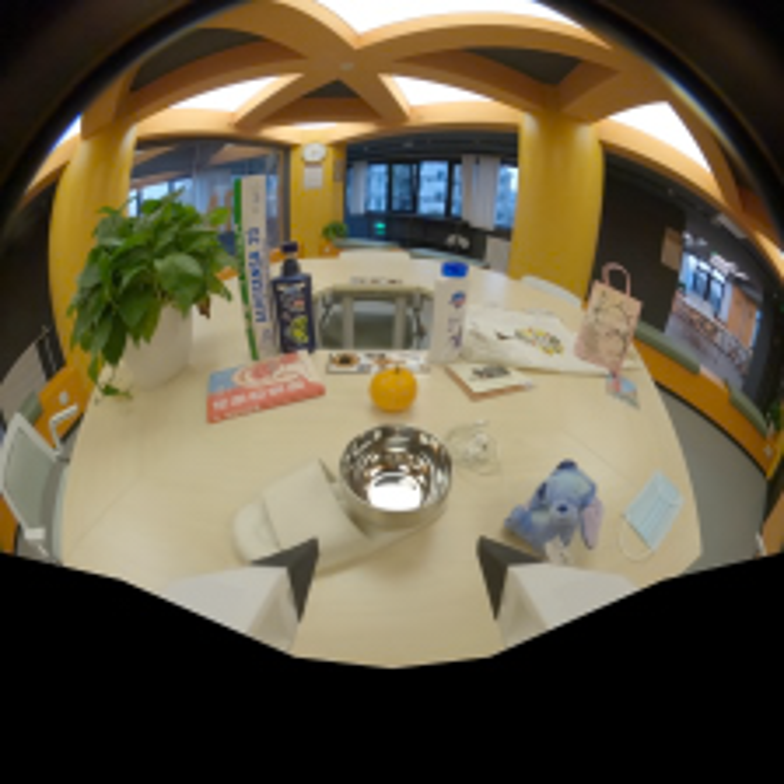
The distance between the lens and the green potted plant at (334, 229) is 4565 mm.
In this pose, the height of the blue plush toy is 79 mm.
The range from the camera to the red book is 524 mm.
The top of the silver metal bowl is 91 mm above the work surface.
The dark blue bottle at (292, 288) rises 171 mm from the work surface.
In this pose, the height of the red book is 16 mm.
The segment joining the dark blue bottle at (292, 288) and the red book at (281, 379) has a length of 177 mm.
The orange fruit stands 65 mm high.
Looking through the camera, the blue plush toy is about 253 mm away.
